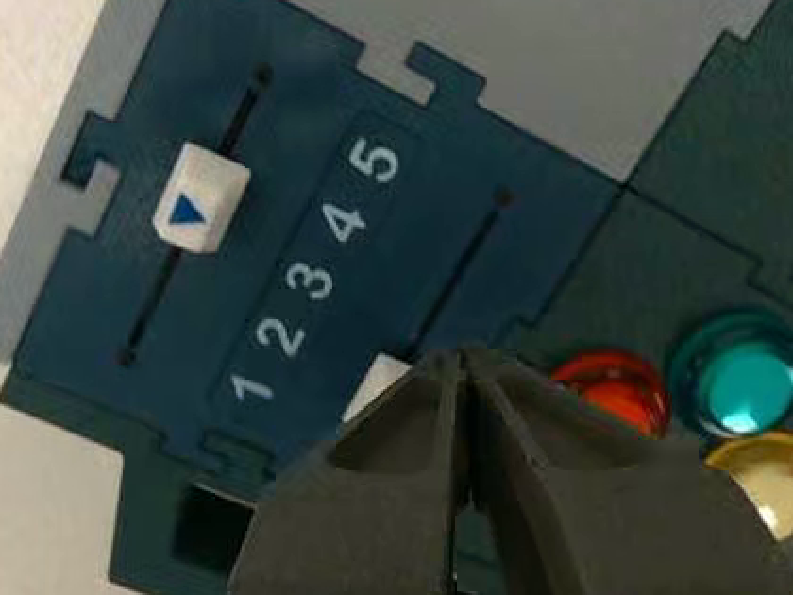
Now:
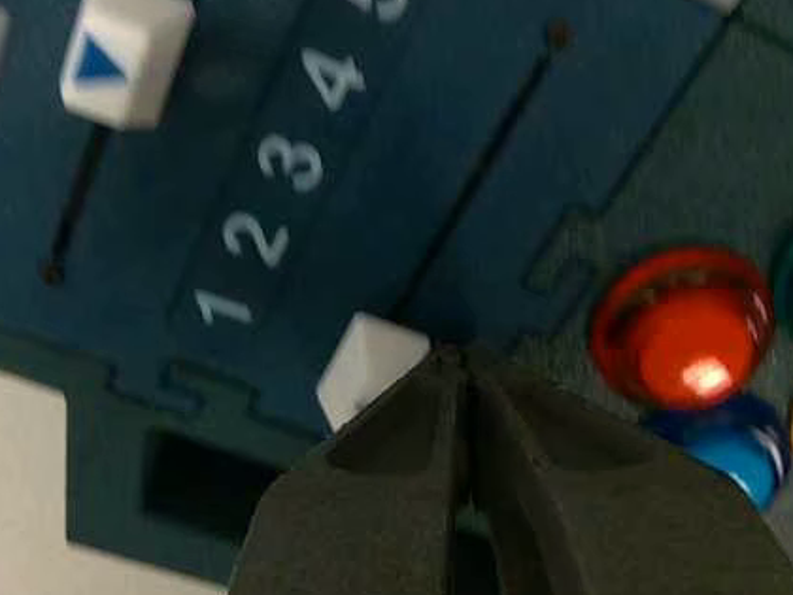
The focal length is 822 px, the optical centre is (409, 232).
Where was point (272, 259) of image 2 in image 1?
[291, 350]
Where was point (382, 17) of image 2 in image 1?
[379, 182]
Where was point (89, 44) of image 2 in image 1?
[180, 195]
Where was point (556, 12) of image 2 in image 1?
[501, 181]
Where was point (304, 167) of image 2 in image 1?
[319, 283]
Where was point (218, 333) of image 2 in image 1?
[246, 407]
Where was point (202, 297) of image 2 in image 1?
[237, 379]
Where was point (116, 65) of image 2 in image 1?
[196, 210]
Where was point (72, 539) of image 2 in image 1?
[111, 578]
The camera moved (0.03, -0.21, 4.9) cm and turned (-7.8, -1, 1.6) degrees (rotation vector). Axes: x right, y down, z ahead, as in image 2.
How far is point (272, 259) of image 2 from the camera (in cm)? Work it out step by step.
In image 1: (291, 350)
Lens distortion: small
Without the rotation = (291, 350) rotated by (7.8, 1, -1.6) degrees = (309, 240)
Parallax in x = 309 − 272 = 37 px
Pixels from centre = 309 − 409 = -100 px
Depth = (focal length × move right − pixels from centre × move ahead) / parallax = (822 × 0.03 − (-100) × 4.9) / 37 = (24.66 − (-490)) / 37 = 514.66 / 37 = 13.9 cm
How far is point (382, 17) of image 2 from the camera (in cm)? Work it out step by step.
In image 1: (379, 182)
Lens distortion: small
Without the rotation = (379, 182) rotated by (7.8, 1, -1.6) degrees = (390, 69)
Parallax in y = 69 − 17 = 52 px
Pixels from centre = 69 − 232 = -163 px
Depth = (focal length × move down − pixels from centre × move ahead) / parallax = (822 × (-0.21) − (-163) × 4.9) / 52 = (-172.62 − (-798.7)) / 52 = 626.08 / 52 = 12.0 cm
